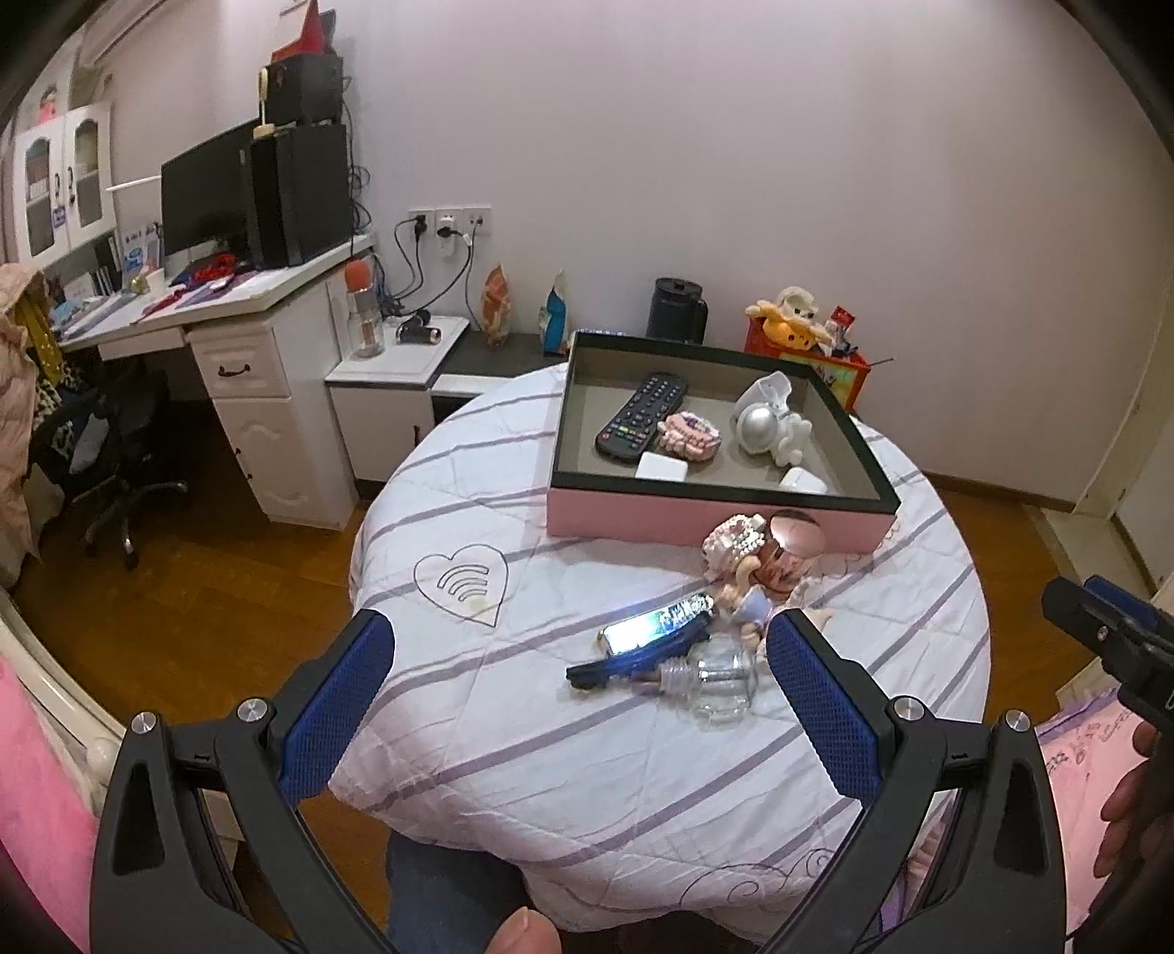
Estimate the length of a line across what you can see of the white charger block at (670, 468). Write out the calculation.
True size ≈ 3.9 cm
Opposite edges: (639, 464), (688, 471)
Size in pixels = √((688 - 639)² + (471 - 464)²) = 49 px
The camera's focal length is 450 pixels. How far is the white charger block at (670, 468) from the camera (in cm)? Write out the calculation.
Distance from the camera = focal length × true size / size in pixels = 450 × 3.9 / 49 = 35.8 cm
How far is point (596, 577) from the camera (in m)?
0.30
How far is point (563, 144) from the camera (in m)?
0.94
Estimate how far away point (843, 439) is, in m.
0.39
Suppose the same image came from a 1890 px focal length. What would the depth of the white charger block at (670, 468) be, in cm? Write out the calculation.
Distance from the camera = focal length × true size / size in pixels = 1890 × 3.9 / 49 = 150.4 cm
